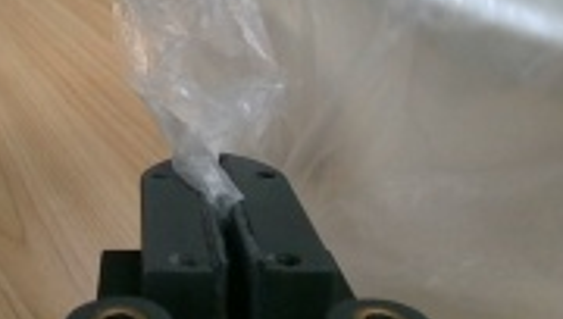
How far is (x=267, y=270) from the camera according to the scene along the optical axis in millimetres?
77

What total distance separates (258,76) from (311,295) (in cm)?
7.4

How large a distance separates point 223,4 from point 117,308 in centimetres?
8.9

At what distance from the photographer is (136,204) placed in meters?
0.272

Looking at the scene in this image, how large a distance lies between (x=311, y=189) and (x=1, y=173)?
166 millimetres

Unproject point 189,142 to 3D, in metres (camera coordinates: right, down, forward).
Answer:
(-0.016, -0.003, 0.119)

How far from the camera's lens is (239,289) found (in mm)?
84

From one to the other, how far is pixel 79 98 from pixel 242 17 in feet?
0.645

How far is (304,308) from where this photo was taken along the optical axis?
7.8 cm

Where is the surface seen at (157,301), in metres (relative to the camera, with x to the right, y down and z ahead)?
(-0.014, 0.016, 0.077)

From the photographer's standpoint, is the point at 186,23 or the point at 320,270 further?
the point at 186,23

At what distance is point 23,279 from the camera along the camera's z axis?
0.768 ft

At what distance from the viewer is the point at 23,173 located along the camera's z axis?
0.906 feet

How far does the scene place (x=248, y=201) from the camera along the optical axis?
9.6 centimetres

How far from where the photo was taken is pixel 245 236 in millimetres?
86

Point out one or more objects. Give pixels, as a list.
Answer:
- bin [489, 82]
- film [189, 35]

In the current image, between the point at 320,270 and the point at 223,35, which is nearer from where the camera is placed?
the point at 320,270
